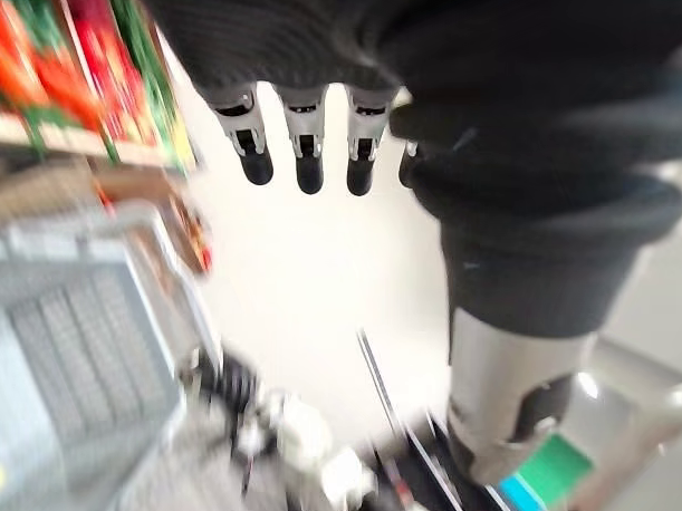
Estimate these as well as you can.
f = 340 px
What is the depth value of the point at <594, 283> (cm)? 6 cm
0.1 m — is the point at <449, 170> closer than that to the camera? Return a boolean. true
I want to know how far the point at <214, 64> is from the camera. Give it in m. 0.08 m
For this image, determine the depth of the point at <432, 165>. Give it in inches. 3 in
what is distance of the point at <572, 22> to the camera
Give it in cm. 4 cm
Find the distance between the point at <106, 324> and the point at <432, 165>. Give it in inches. 22 in
